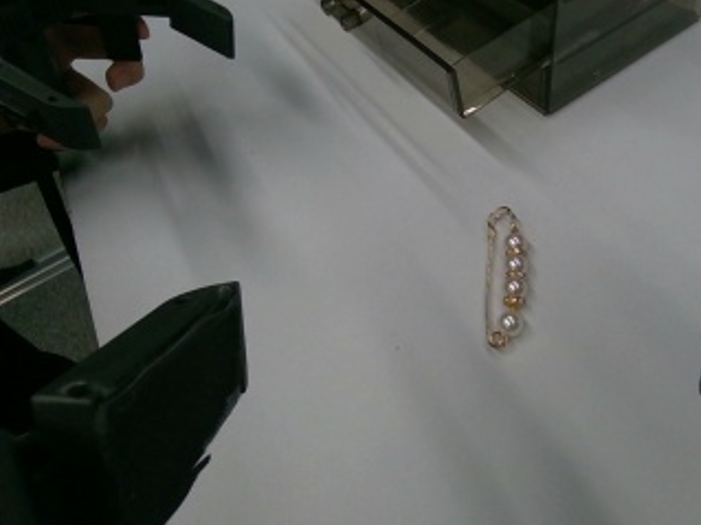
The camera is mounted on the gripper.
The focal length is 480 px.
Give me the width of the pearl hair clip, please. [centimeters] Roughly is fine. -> 2 centimetres
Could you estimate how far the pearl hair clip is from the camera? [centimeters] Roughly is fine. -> 22 centimetres
